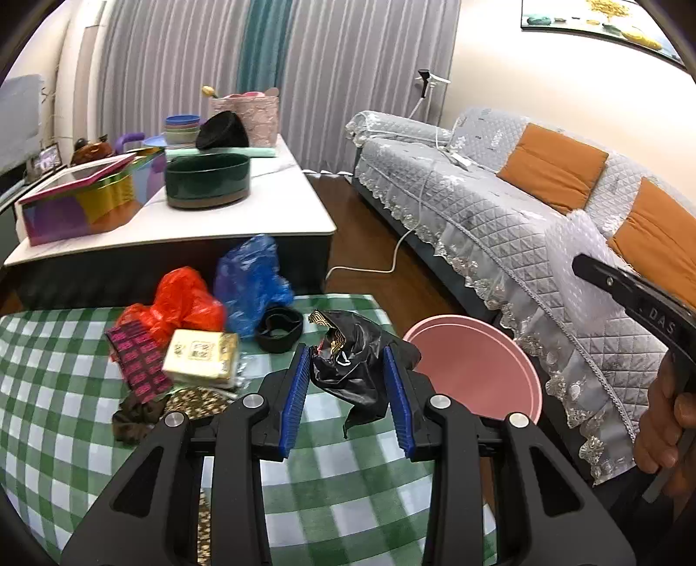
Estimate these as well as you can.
Is the spot at [467, 127] less than 30 in away from where the picture was taken? Write 1 for yes and 0 for no.
Answer:
0
Find the depth of the spot at [480, 358]. Tell me briefly.
Answer:
Approximately 17.6 in.
What distance is there between the spot at [329, 121] and the spot at [177, 271]? Answer in a sentence.
Answer:
It's about 82.6 in.
From the camera's viewpoint, is the spot at [208, 378] closer in than the spot at [329, 121]? Write 1 for yes and 0 for no.
Answer:
1
please estimate depth for the spot at [298, 478]
Tell me briefly.
Answer:
Roughly 7.1 in.
Is it the spot at [379, 150] or the spot at [177, 271] that's farther from the camera? Tell me briefly.
Answer:
Probably the spot at [379, 150].
